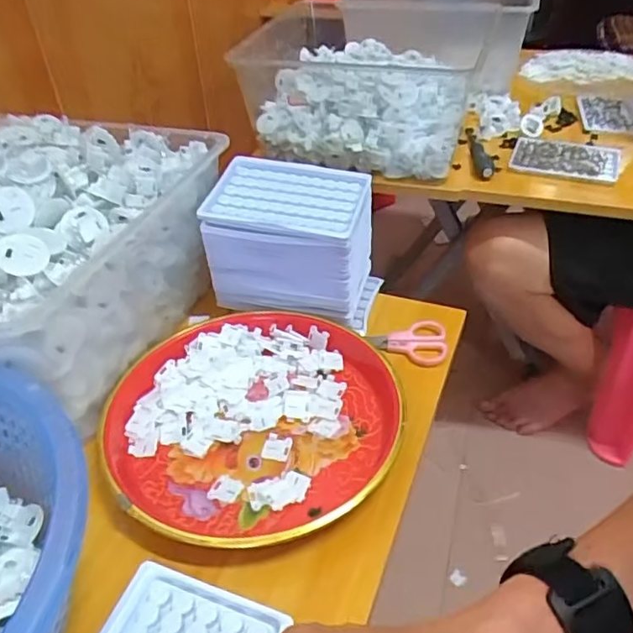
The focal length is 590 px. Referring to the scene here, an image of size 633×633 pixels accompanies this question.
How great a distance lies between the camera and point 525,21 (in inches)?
34.94

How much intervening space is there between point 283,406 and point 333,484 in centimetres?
7.9

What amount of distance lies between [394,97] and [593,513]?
710mm

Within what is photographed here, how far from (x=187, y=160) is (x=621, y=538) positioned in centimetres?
42.5

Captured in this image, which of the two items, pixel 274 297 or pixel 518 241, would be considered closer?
pixel 274 297

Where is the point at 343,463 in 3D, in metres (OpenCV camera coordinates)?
(0.020, 0.107, 0.426)

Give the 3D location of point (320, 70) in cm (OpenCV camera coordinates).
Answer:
(0.5, -31.7, 75.8)

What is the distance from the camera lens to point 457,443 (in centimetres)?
103.6

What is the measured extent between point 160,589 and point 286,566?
7.9 centimetres

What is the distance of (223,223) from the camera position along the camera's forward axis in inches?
19.33

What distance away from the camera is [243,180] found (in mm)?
530

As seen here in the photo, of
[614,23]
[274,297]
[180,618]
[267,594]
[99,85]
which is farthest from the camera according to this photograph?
[614,23]

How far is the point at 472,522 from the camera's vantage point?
0.935 m

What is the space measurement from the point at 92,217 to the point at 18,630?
0.275 metres

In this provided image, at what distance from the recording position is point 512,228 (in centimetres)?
75.8

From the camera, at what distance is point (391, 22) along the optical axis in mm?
910

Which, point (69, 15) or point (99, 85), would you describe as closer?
point (69, 15)

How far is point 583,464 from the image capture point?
1.008 meters

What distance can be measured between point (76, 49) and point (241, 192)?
65.7cm

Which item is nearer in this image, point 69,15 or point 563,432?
point 69,15

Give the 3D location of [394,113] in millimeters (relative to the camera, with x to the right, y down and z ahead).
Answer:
(102, -263, 765)

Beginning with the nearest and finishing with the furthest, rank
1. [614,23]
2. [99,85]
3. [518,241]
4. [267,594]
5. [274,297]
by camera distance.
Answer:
[267,594], [274,297], [518,241], [99,85], [614,23]

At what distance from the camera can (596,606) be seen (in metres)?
0.260
